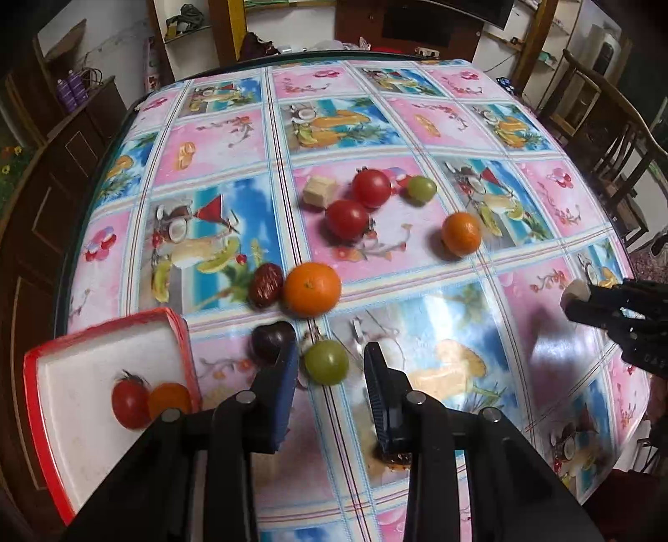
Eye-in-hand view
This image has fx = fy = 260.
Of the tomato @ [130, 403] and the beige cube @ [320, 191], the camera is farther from the beige cube.
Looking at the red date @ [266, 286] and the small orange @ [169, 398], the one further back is the red date.
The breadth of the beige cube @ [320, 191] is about 2.4 cm.
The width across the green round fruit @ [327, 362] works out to 2.5 cm.
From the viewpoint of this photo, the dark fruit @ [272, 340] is 13.9 cm away.
